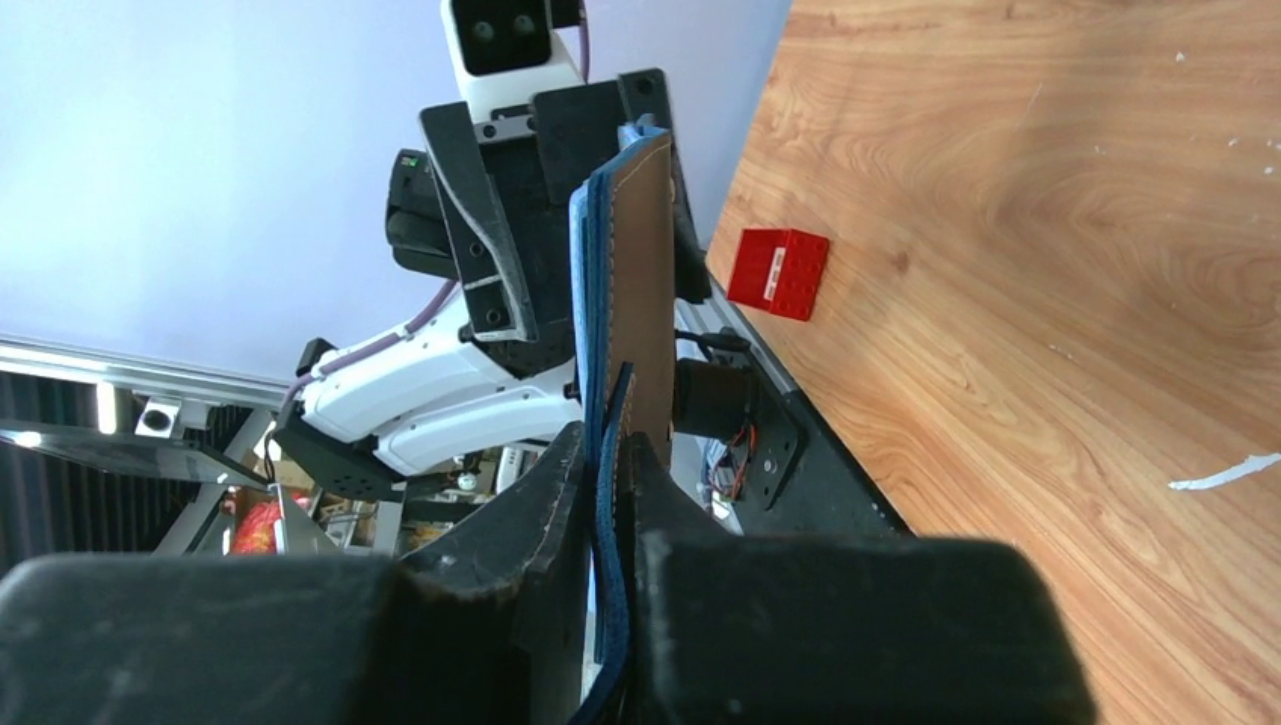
- how wide is the red block, more than 30 millimetres? (Y/N)
- Y
- How far back from the lens is the red block (mm)? Roughly is fine. Say it as you would aloud.
- Five hundred five millimetres
